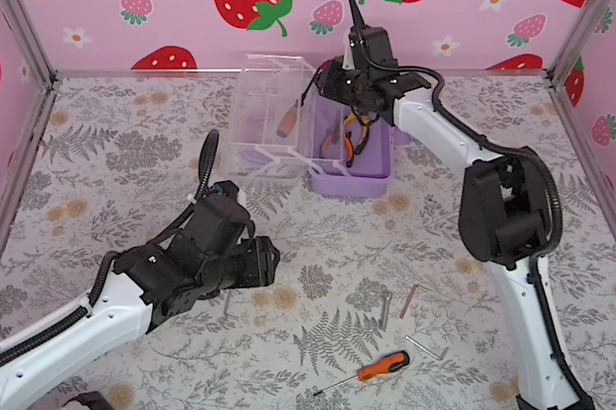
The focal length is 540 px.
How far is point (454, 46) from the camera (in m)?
1.228
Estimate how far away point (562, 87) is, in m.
1.278
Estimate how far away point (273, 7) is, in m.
1.148
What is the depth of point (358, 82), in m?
0.903
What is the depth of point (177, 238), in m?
0.633
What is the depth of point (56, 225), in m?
0.999
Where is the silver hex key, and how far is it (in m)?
(415, 342), 0.857 m
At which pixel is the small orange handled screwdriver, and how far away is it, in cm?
(401, 358), 82.5 cm
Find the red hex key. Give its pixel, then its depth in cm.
(404, 309), 89.4 cm
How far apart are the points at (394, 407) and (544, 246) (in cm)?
34.6
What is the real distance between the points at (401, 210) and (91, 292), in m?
0.646
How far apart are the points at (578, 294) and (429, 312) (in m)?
0.257
